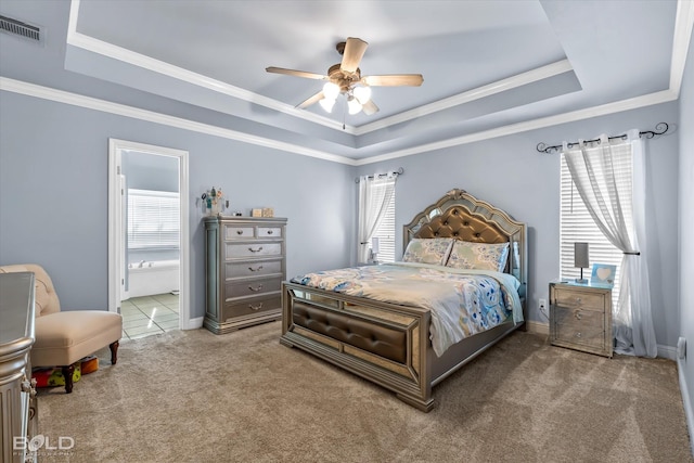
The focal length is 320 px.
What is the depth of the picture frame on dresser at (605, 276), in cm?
333.2
